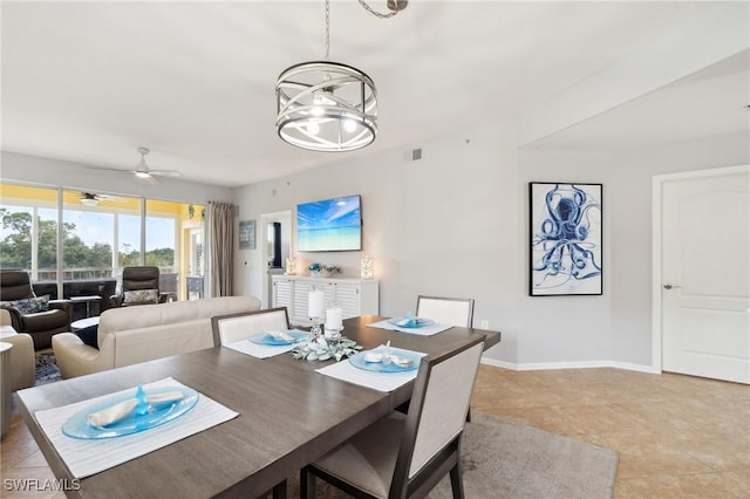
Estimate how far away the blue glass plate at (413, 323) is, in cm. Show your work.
Edge pixels: (387, 322), (433, 322)
True size ~ 30.8 cm
Size in the image = 433 - 387 = 46 px
Focal length ~ 340 px
Depth = focal length * true size / size in the image = 340 * 30.8 / 46 = 227.7 cm
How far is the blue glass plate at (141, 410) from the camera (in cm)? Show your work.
Edge pixels: (62, 433), (196, 391)
True size ~ 39.1 cm
Size in the image = sqrt((196 - 62)**2 + (433 - 391)**2) = 140 px
Depth = focal length * true size / size in the image = 340 * 39.1 / 140 = 95.0 cm
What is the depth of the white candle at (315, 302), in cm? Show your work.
Edge pixels: (316, 290), (315, 318)
True size ~ 14.4 cm
Size in the image = sqrt((316 - 315)**2 + (318 - 290)**2) = 28 px
Depth = focal length * true size / size in the image = 340 * 14.4 / 28 = 174.9 cm
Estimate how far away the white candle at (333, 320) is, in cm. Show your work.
Edge pixels: (334, 306), (334, 331)
True size ~ 12.6 cm
Size in the image = 331 - 306 = 25 px
Depth = focal length * true size / size in the image = 340 * 12.6 / 25 = 171.4 cm
